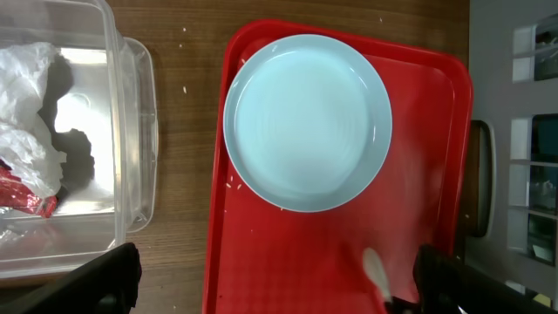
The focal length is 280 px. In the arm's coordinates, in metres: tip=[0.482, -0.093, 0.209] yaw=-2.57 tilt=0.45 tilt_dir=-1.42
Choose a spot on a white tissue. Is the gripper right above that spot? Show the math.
White tissue: pixel (30, 155)
Spot straight below the gripper: (239, 180)
Offset right in the picture ≈ -0.170 m
Offset up in the picture ≈ 0.027 m
Picture right, in the arm's axes = (cos(yaw), sin(yaw)) = (cos(-2.57), sin(-2.57)) = (-0.841, -0.541)
Picture up, in the arm's axes = (-sin(yaw), cos(yaw)) = (0.541, -0.841)
Move = offset right × picture right + offset up × picture up = -0.170 × (-0.841, -0.541) + 0.027 × (0.541, -0.841) = (0.158, 0.069) m
New position = tip + move = (0.482, -0.093) + (0.158, 0.069) = (0.640, -0.024) m
Distance to move = √(0.158² + 0.069²) = 0.172 m
Lined up (within 0.02 m)? 0.172 ≥ 0.02, so no
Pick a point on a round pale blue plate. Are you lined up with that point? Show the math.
Round pale blue plate: pixel (307, 121)
Spot straight below the gripper: (239, 180)
Offset right in the picture ≈ 0.074 m
Offset up in the picture ≈ 0.064 m
Picture right, in the arm's axes = (cos(yaw), sin(yaw)) = (cos(-2.57), sin(-2.57)) = (-0.841, -0.541)
Picture up, in the arm's axes = (-sin(yaw), cos(yaw)) = (0.541, -0.841)
Move = offset right × picture right + offset up × picture up = 0.074 × (-0.841, -0.541) + 0.064 × (0.541, -0.841) = (-0.028, -0.094) m
New position = tip + move = (0.482, -0.093) + (-0.028, -0.094) = (0.454, -0.187) m
Distance to move = √((-0.028)² + (-0.094)²) = 0.098 m
Lined up (within 0.02 m)? 0.098 ≥ 0.02, so no
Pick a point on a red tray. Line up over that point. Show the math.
Red tray: pixel (282, 252)
Spot straight below the gripper: (239, 180)
Offset right in the picture ≈ 0.048 m
Offset up in the picture ≈ -0.084 m
Picture right, in the arm's axes = (cos(yaw), sin(yaw)) = (cos(-2.57), sin(-2.57)) = (-0.841, -0.541)
Picture up, in the arm's axes = (-sin(yaw), cos(yaw)) = (0.541, -0.841)
Move = offset right × picture right + offset up × picture up = 0.048 × (-0.841, -0.541) + (-0.084) × (0.541, -0.841) = (-0.086, 0.045) m
New position = tip + move = (0.482, -0.093) + (-0.086, 0.045) = (0.396, -0.048) m
Distance to move = √((-0.086)² + 0.045²) = 0.097 m
Lined up before moving (within 0.02 m)? 0.097 ≥ 0.02, so no
